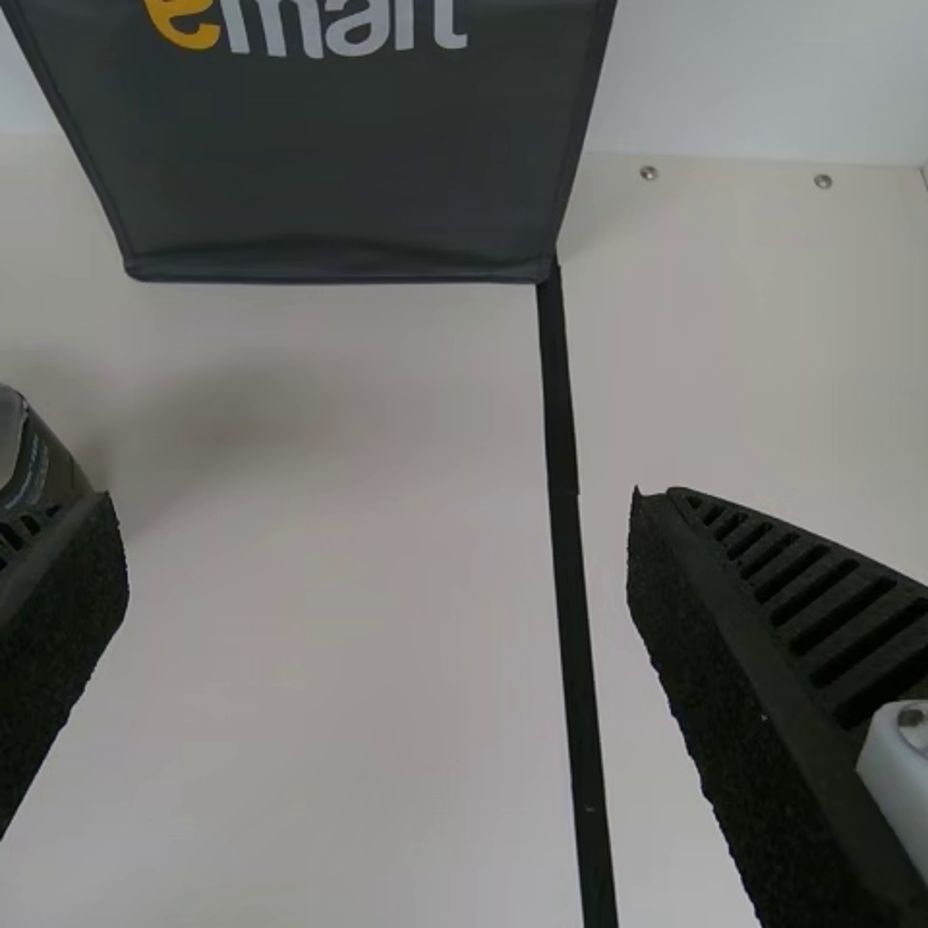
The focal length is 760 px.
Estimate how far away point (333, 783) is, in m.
0.395
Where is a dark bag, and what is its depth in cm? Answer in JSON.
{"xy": [260, 140], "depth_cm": 41.5}
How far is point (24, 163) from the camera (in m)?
0.567
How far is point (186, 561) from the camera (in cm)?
44.2
